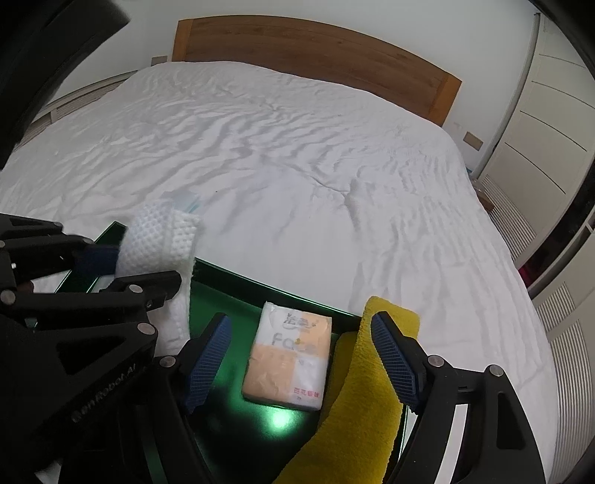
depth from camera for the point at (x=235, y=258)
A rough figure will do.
9 in

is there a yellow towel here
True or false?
true

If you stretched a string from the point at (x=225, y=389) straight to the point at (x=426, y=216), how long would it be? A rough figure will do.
17 in

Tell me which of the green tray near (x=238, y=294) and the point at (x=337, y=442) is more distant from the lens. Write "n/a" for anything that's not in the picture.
the green tray near (x=238, y=294)

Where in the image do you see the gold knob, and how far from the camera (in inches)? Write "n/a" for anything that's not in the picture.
n/a

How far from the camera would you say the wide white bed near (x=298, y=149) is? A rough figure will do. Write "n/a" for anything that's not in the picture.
17 in

